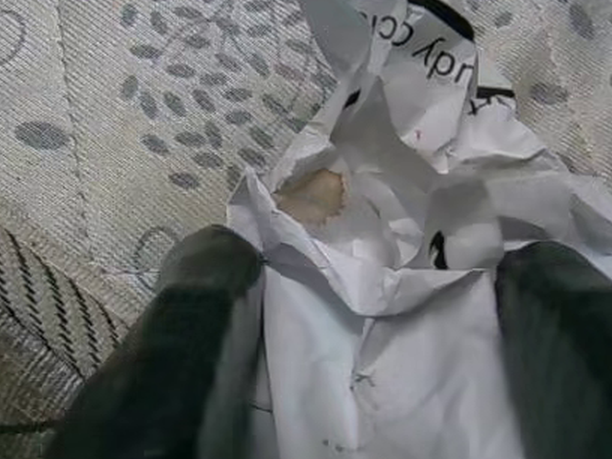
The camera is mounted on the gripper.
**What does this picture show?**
It shows a crumpled white sheet with some black print between two dark gripper fingers, over a pale fabric with a grey leaf pattern.

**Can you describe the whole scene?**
Two dark, blurry gripper fingers reach in from the bottom, on either side of a crumpled white sheet that has black lettering near the top and a brownish patch. Behind it is a pale fabric surface with grey leaf shapes, and a woven band with dark zigzag stripes runs along the lower left.

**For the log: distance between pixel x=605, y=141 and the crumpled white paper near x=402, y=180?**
In the real scene, pixel x=605, y=141 and the crumpled white paper near x=402, y=180 are separated by 1.5 in, point to point.

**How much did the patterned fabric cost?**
The photo can't tell me what the fabric cost.

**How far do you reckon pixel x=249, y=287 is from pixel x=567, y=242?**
The Euclidean distance from pixel x=249, y=287 to pixel x=567, y=242 measures 2.3 in.

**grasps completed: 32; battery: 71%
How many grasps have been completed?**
32 grasps have been completed.

